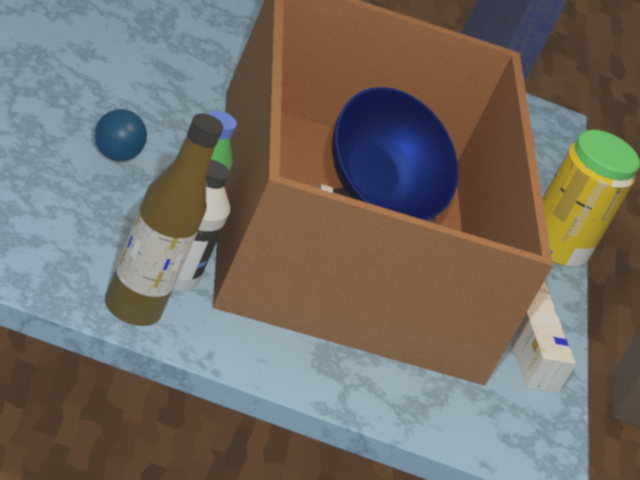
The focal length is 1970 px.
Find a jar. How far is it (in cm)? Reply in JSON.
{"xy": [587, 195], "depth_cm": 221.4}
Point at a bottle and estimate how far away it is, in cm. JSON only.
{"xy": [164, 229], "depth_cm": 185.1}
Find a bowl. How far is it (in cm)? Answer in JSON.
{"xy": [394, 153], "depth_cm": 217.5}
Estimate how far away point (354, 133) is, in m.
2.15
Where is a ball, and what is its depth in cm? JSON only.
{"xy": [120, 135], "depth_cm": 208.1}
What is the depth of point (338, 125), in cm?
208.4
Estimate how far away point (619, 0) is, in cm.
484.3
